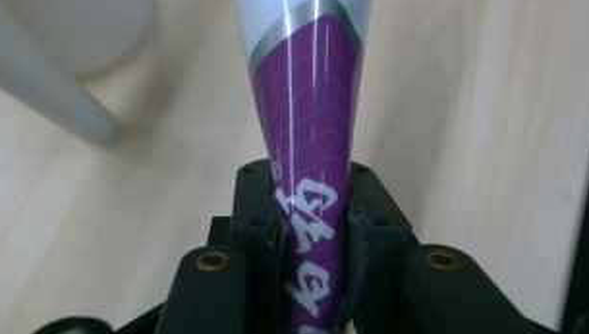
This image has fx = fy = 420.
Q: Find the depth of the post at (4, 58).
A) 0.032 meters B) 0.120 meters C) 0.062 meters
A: B) 0.120 meters
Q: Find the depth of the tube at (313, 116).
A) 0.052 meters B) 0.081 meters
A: B) 0.081 meters
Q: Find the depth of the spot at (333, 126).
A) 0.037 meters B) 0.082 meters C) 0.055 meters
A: B) 0.082 meters
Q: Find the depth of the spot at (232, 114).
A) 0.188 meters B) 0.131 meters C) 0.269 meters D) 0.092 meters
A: A) 0.188 meters
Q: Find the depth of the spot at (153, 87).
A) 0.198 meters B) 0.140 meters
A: A) 0.198 meters
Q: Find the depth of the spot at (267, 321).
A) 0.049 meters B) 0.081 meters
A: B) 0.081 meters
